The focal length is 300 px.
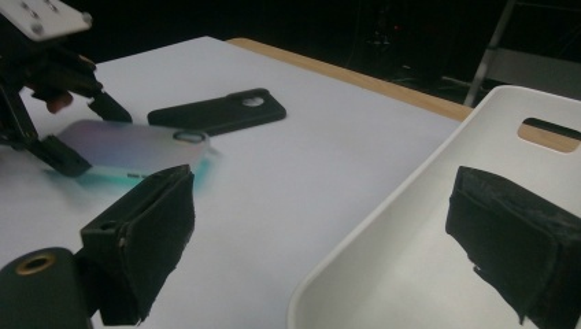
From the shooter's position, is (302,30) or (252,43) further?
(302,30)

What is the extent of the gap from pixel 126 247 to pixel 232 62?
1.726 feet

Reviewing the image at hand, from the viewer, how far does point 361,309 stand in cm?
19.0

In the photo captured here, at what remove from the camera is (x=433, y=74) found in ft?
5.56

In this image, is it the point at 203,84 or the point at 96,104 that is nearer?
the point at 96,104

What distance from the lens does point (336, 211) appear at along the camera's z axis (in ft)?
0.86

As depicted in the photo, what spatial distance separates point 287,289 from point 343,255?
99 mm

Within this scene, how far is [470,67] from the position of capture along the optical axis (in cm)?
173.9

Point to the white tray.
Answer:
[425, 206]

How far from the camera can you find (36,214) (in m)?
0.25

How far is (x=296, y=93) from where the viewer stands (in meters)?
0.44

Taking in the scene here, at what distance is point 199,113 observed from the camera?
37.3 centimetres

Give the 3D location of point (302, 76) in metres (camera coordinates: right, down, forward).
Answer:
(0.021, -0.147, 0.498)

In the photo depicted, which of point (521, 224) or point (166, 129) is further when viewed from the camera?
point (166, 129)

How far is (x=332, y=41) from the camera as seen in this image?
5.139 feet

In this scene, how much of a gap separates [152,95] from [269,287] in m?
0.35

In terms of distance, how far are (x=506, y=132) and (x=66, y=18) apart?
38.1 centimetres

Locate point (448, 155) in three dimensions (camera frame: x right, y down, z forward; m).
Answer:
(0.105, -0.006, 0.196)
